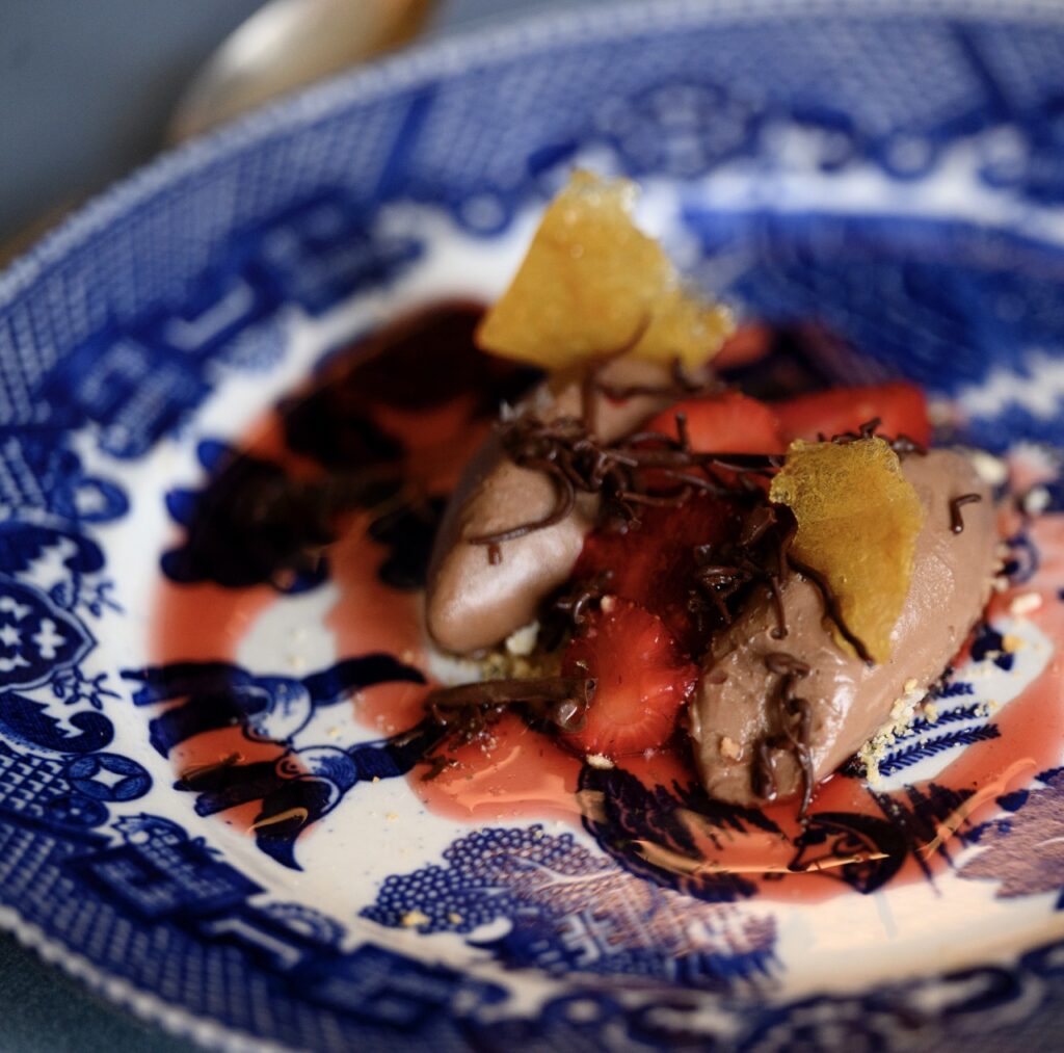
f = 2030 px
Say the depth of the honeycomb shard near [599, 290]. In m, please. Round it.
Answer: 0.34m.
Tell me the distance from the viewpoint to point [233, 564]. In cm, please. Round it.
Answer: 34cm.
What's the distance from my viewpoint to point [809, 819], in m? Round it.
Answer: 0.29m.
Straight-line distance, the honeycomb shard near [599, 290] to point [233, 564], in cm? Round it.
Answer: 8cm.
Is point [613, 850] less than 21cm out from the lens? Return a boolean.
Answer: False
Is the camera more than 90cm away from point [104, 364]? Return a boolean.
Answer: False
